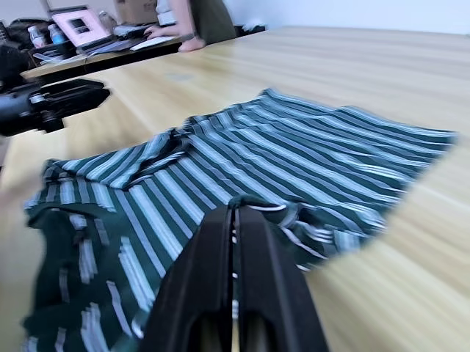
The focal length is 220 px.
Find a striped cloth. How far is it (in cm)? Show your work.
Position in the image: (324, 170)
Edges: (40, 271), (454, 136)
Apparent size = √((454 - 40)² + (271 - 136)²) = 435 px
Actual size ≈ 43.1 cm
Depth = focal length × actual size / apparent size = 220 × 43.1 / 435 = 21.8 cm
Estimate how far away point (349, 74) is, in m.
0.421
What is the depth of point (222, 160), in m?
0.269
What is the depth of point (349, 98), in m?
0.343
